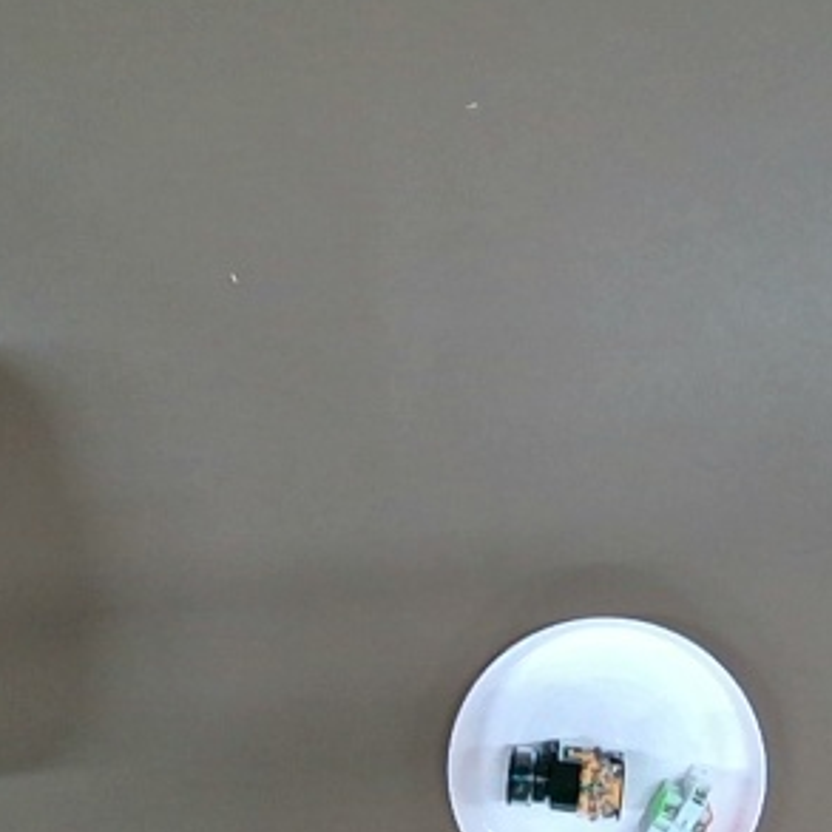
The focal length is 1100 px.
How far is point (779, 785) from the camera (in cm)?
65.5
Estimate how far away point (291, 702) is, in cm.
66.1
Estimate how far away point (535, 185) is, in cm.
62.2
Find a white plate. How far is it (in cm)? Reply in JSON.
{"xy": [606, 680], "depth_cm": 64.6}
